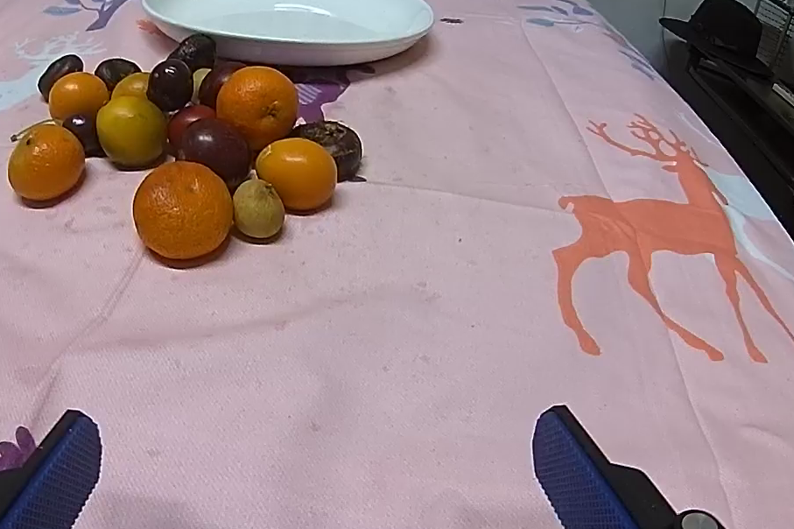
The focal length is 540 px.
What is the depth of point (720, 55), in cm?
91.4
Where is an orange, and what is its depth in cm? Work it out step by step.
Pixel: (182, 208)
Opposite edges: (133, 216), (231, 205)
Size in the image = sqrt((231 - 133)^2 + (216 - 205)^2) = 99 px
Actual size ≈ 4.2 cm
Distance from the camera = focal length * actual size / size in the image = 540 * 4.2 / 99 = 22.9 cm
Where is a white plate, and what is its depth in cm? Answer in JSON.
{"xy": [264, 10], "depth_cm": 47.6}
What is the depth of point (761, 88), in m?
0.825
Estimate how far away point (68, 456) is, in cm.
9.0
